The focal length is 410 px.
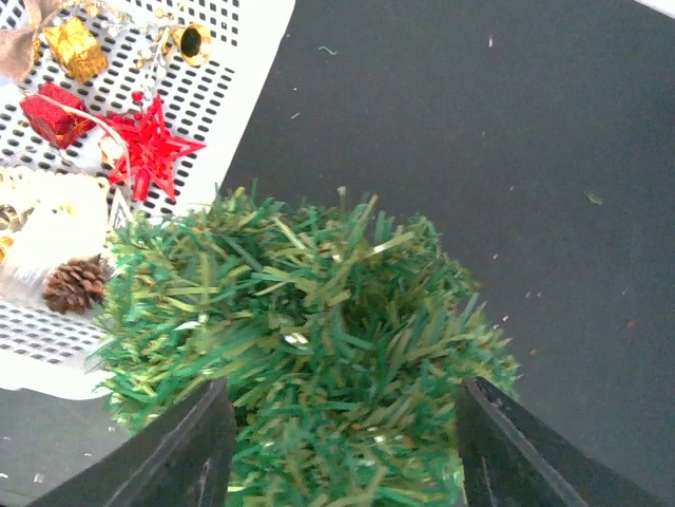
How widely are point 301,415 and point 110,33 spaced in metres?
0.401

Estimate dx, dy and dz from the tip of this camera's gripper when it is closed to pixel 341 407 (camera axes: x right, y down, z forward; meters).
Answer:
(0.000, 0.014, 0.034)

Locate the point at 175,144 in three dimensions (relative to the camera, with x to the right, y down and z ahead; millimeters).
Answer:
(-141, -99, 368)

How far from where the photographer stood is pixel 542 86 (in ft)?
1.527

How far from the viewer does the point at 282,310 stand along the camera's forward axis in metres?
0.138

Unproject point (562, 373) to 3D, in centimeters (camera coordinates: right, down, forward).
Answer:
(23.4, 12.0, 41.7)

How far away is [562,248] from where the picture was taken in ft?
1.438

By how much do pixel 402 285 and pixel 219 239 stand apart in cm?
6.9

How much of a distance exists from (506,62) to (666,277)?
298 mm

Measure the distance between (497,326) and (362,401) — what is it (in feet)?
1.059

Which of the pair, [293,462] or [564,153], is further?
[564,153]

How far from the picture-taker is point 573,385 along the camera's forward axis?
417 millimetres

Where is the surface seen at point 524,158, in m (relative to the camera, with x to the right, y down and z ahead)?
(0.209, -0.104, 0.447)

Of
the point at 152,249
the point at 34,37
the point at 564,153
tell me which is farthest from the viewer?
the point at 564,153

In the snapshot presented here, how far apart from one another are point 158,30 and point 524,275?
0.433 m

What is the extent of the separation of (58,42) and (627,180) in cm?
58.5

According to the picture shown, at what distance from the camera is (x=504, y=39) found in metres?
0.466

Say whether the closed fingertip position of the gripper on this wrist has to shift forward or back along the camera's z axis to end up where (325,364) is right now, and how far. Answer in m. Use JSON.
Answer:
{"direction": "forward", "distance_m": 0.036}

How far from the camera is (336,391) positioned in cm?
13.1

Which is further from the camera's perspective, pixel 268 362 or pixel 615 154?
pixel 615 154

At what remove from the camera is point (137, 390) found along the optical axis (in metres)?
0.143

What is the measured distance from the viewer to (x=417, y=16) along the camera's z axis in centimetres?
45.1

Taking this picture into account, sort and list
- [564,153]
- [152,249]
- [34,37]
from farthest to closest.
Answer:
1. [564,153]
2. [34,37]
3. [152,249]

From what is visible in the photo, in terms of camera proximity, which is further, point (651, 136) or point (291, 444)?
point (651, 136)

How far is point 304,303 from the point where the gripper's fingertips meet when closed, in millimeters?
45

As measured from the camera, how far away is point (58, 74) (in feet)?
1.218

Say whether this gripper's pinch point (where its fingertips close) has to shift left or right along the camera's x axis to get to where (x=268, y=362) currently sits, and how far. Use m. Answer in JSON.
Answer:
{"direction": "left", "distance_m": 0.024}
